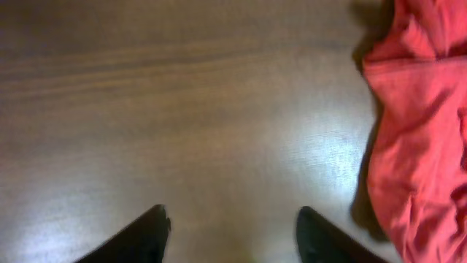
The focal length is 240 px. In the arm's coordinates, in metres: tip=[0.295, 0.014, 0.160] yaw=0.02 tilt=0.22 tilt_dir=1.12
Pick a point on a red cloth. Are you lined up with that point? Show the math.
Red cloth: pixel (414, 63)
Spot straight below the gripper: (216, 127)
Error right in the picture ≈ 0.181 m
Error up in the picture ≈ 0.068 m
Picture right, in the arm's axes = (cos(yaw), sin(yaw)) = (cos(0.02), sin(0.02)) = (1.000, 0.020)
Picture up, in the arm's axes = (-sin(yaw), cos(yaw)) = (-0.020, 1.000)
Move = error right * picture right + error up * picture up = 0.181 * (1.000, 0.020) + 0.068 * (-0.020, 1.000) = (0.180, 0.072) m
New position = tip + move = (0.295, 0.014) + (0.180, 0.072) = (0.475, 0.086) m
Distance to move = sqrt(0.180^2 + 0.072^2) = 0.194 m
Lined up (within 0.02 m)? 0.194 >= 0.02, so no
